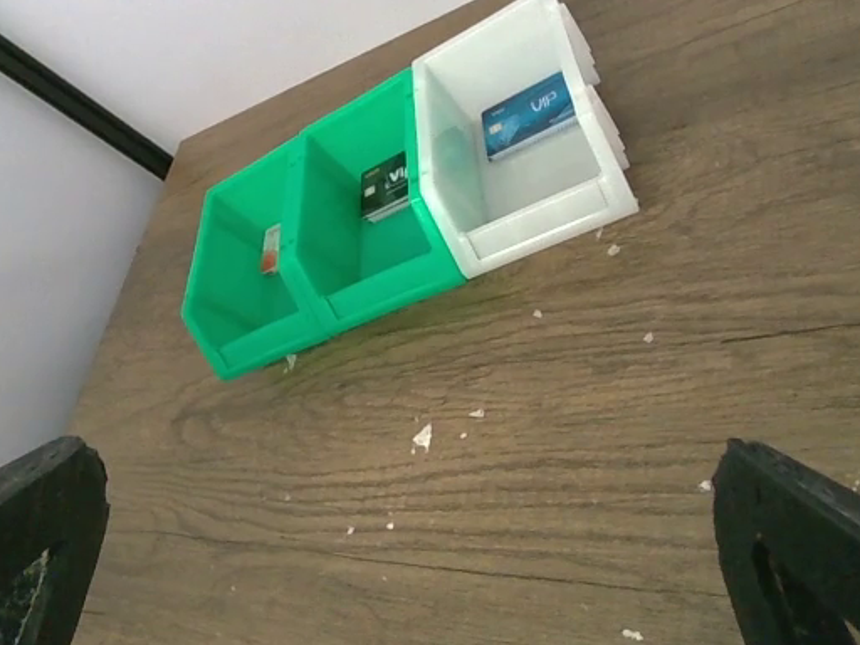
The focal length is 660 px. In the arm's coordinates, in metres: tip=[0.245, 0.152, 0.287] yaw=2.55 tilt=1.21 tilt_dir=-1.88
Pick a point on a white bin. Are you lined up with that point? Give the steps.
White bin: at (603, 187)
Spot straight below the gripper: below the image
Offset right in the image ~ -0.019 m
Offset up in the image ~ 0.242 m
Image right, in the arm's axes = (cos(yaw), sin(yaw)) = (cos(2.55), sin(2.55)) = (-0.830, 0.558)
Image up, in the arm's axes = (-sin(yaw), cos(yaw)) = (-0.558, -0.830)
Move = offset right * image right + offset up * image up = -0.019 * (-0.830, 0.558) + 0.242 * (-0.558, -0.830) = (-0.119, -0.211) m
New position = tip + move = (0.245, 0.152) + (-0.119, -0.211) = (0.126, -0.059) m
Distance to move = sqrt((-0.119)**2 + (-0.211)**2) = 0.242 m
Lined up (within 0.02 m)? 0.242 >= 0.02, so no
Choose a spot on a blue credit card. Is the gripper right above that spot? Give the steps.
Blue credit card: at (526, 116)
Spot straight below the gripper: below the image
Offset right in the image ~ -0.070 m
Offset up in the image ~ 0.368 m
Image right, in the arm's axes = (cos(yaw), sin(yaw)) = (cos(2.55), sin(2.55)) = (-0.830, 0.558)
Image up, in the arm's axes = (-sin(yaw), cos(yaw)) = (-0.558, -0.830)
Move = offset right * image right + offset up * image up = -0.070 * (-0.830, 0.558) + 0.368 * (-0.558, -0.830) = (-0.147, -0.344) m
New position = tip + move = (0.245, 0.152) + (-0.147, -0.344) = (0.098, -0.192) m
Distance to move = sqrt((-0.147)**2 + (-0.344)**2) = 0.374 m
Lined up (within 0.02 m)? 0.374 >= 0.02, so no
